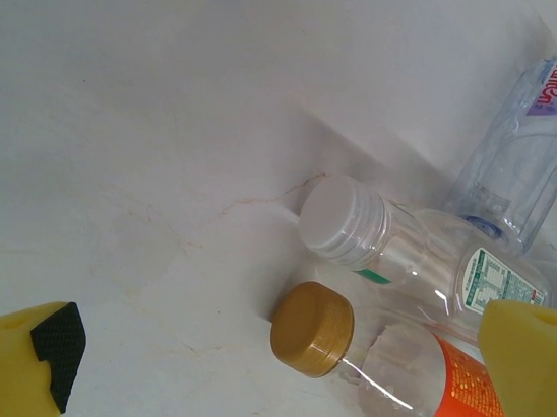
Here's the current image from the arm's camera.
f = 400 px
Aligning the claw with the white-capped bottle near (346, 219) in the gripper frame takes 3.0 centimetres right and 2.2 centimetres down.
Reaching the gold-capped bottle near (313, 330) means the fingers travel 1.5 centimetres right, 6.3 centimetres down and 5.6 centimetres forward.
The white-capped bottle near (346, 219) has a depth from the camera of 17.4 centimetres.
